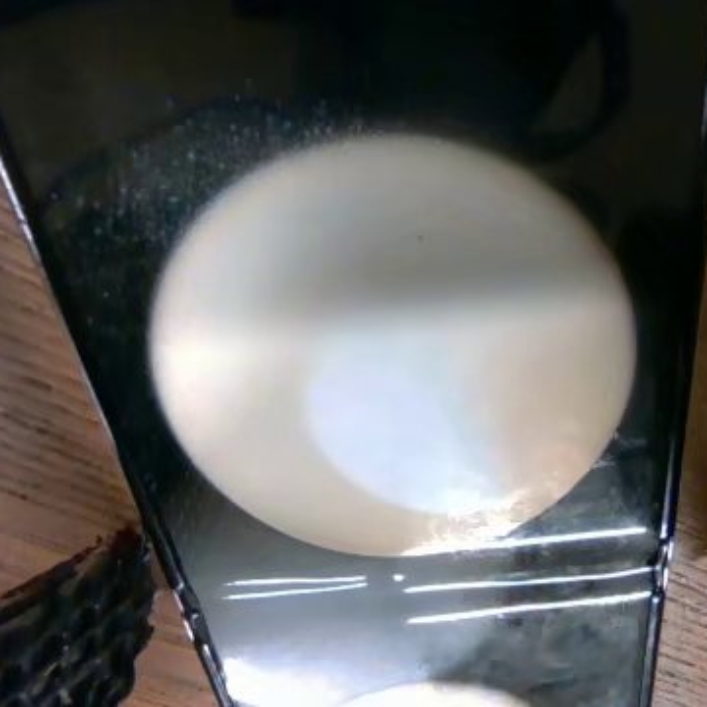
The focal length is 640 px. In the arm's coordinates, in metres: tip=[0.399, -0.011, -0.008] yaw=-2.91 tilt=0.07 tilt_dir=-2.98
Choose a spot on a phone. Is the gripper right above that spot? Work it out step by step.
Phone: at (144, 97)
Where the gripper would land: (443, 579)
Gap right in the picture ~ -0.031 m
Gap up in the picture ~ 0.067 m
Picture right, in the arm's axes = (cos(yaw), sin(yaw)) = (cos(-2.91), sin(-2.91)) = (-0.973, -0.230)
Picture up, in the arm's axes = (-sin(yaw), cos(yaw)) = (0.230, -0.973)
Move = gap right * picture right + gap up * picture up = -0.031 * (-0.973, -0.230) + 0.067 * (0.230, -0.973) = (0.046, -0.058) m
Goal = tip + move = (0.399, -0.011) + (0.046, -0.058) = (0.445, -0.069) m
Distance to move = sqrt(0.046**2 + (-0.058)**2) = 0.074 m
Lined up (within 0.02 m)? 0.074 >= 0.02, so no
